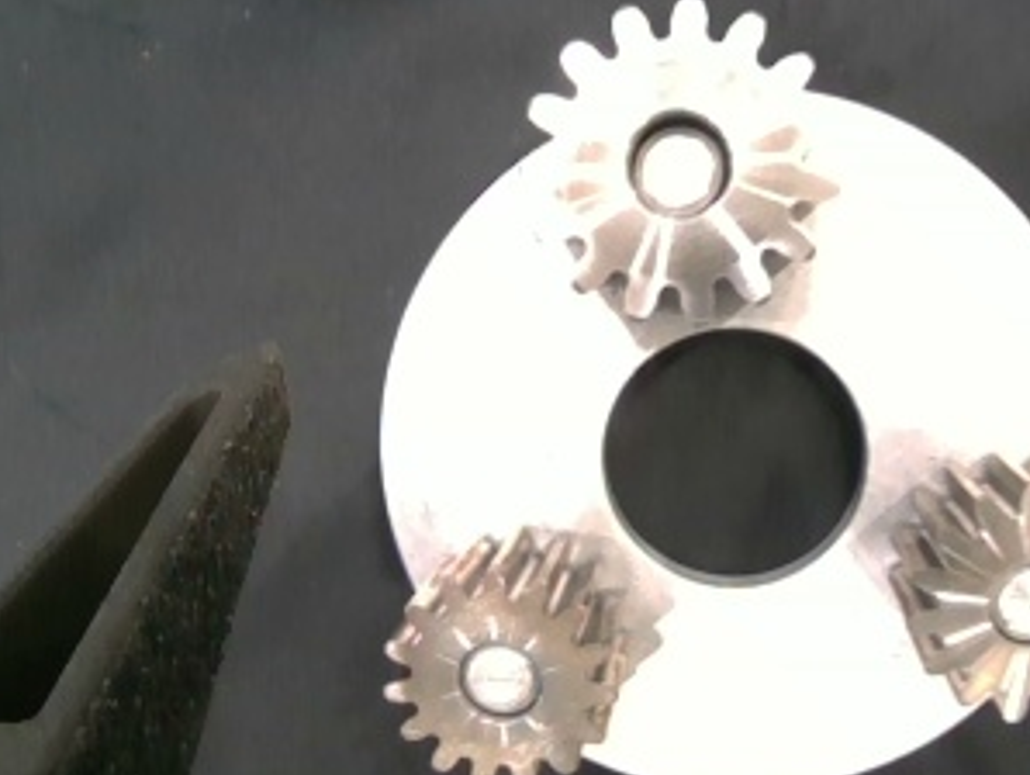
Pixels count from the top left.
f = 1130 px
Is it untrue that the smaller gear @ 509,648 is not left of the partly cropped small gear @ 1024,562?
Yes
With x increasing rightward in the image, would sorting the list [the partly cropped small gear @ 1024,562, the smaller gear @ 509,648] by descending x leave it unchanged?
Yes
